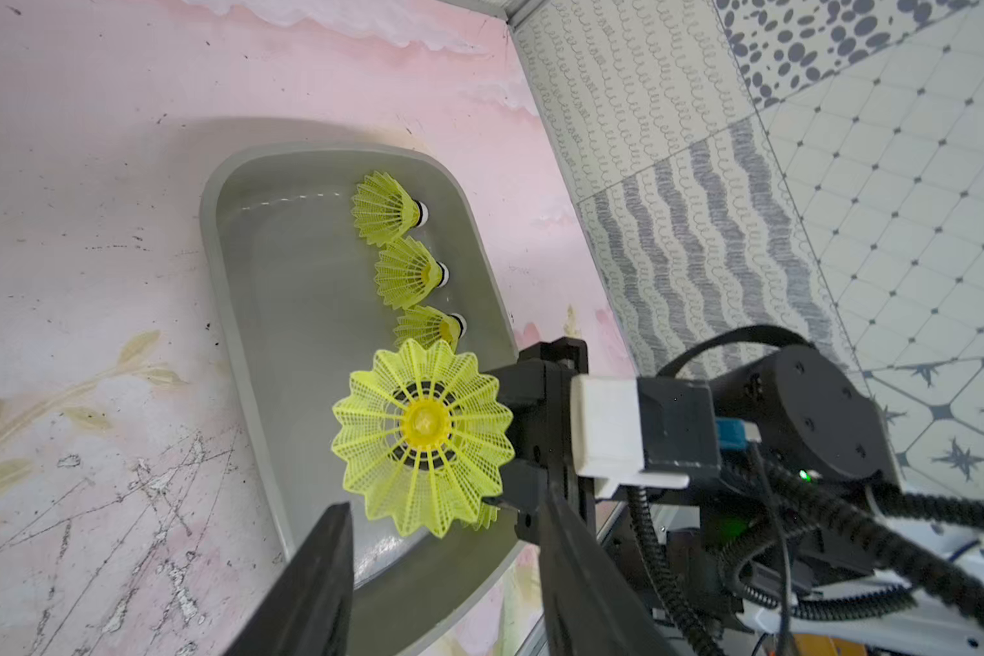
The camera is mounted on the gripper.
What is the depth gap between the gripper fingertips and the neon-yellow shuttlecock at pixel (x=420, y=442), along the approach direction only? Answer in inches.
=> 2.3 in
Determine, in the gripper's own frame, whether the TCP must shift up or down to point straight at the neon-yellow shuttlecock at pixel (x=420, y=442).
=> down
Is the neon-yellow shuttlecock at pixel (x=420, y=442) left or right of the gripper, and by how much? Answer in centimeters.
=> left 1.0 cm
